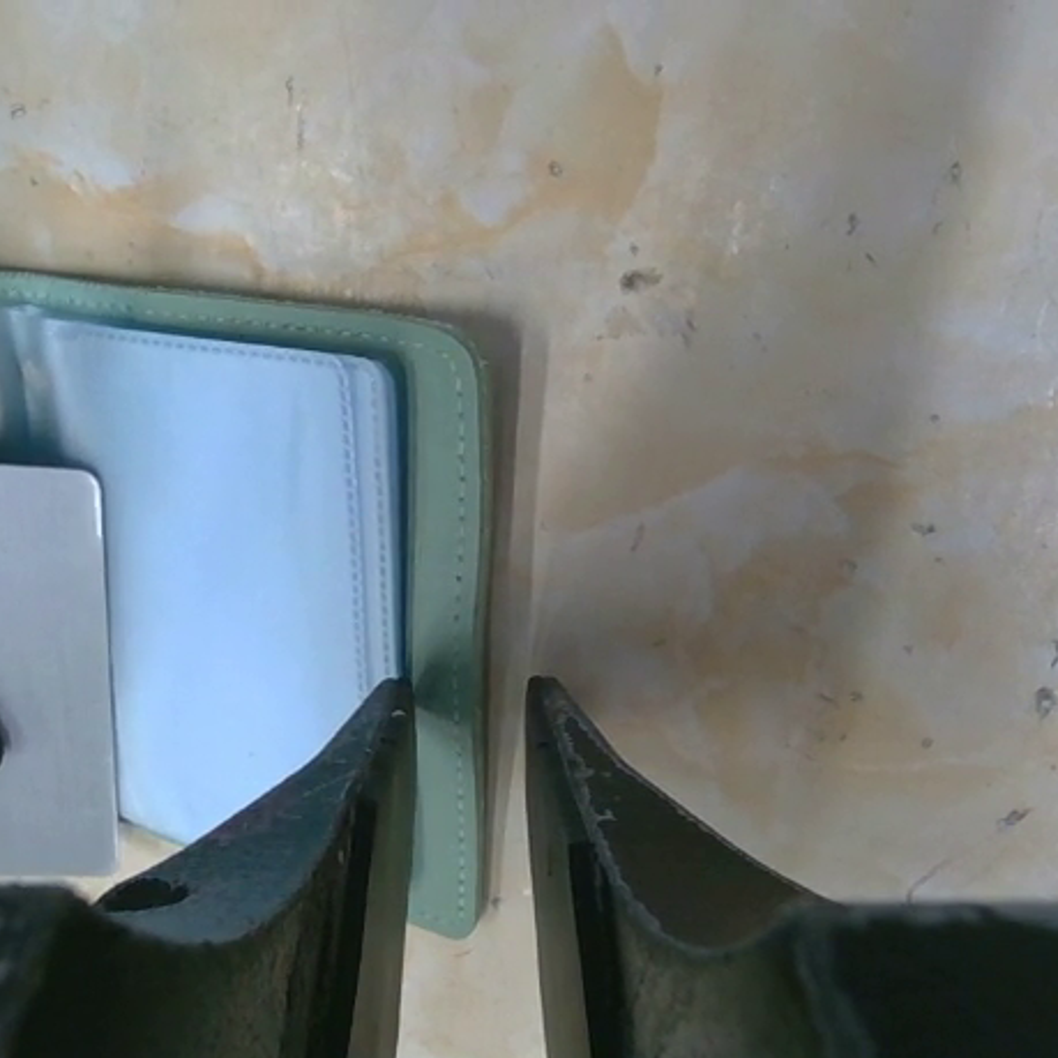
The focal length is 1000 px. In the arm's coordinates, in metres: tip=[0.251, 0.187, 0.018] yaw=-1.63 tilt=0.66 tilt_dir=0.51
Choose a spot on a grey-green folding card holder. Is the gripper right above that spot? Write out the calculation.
Grey-green folding card holder: at (420, 346)
Where the gripper would land: (472, 696)
Offset right in the image ≈ -0.008 m
Offset up in the image ≈ 0.051 m
Image right, in the arm's axes = (cos(yaw), sin(yaw)) = (cos(-1.63), sin(-1.63)) = (-0.059, -0.998)
Image up, in the arm's axes = (-sin(yaw), cos(yaw)) = (0.998, -0.059)
Move = offset right * image right + offset up * image up = -0.008 * (-0.059, -0.998) + 0.051 * (0.998, -0.059) = (0.051, 0.005) m
Target = tip + move = (0.251, 0.187) + (0.051, 0.005) = (0.302, 0.192) m
Length of the move = sqrt(0.051^2 + 0.005^2) = 0.051 m
Lined up (within 0.02 m)? 0.051 >= 0.02, so no
